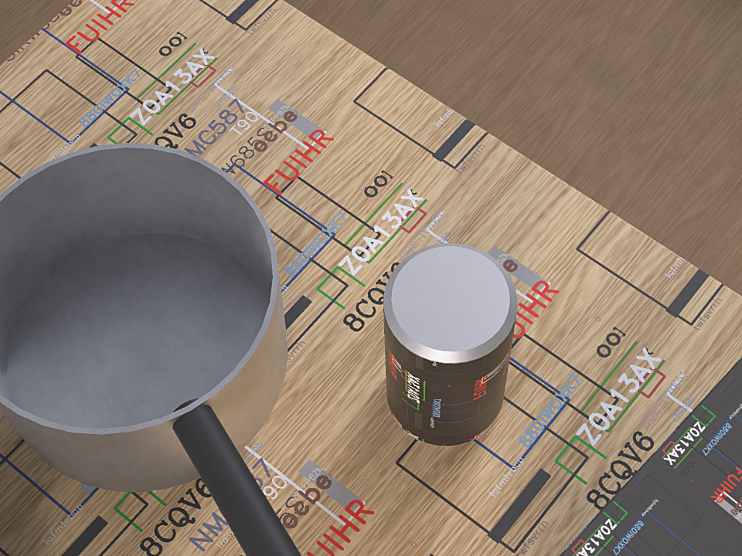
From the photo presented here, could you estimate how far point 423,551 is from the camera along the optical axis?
0.75m

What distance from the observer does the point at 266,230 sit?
73.2 centimetres

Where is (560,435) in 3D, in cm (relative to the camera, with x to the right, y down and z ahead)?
(10.6, 8.8, 77.6)

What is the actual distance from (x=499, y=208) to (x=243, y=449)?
215 millimetres

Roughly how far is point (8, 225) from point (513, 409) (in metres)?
0.30

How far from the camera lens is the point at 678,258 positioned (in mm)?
826

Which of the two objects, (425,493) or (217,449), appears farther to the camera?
(425,493)

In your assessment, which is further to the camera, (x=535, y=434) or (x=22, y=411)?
(x=535, y=434)

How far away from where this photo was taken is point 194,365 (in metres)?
0.80

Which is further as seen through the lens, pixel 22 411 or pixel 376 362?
pixel 376 362

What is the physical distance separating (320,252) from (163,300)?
0.10m

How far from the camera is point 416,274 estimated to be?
687mm

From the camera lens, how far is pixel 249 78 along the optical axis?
0.89m

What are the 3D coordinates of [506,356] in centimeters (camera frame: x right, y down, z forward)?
(6.9, 4.0, 70.3)

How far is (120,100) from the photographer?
88.8 centimetres

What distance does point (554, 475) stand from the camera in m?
0.77

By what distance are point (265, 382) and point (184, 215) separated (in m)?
0.13
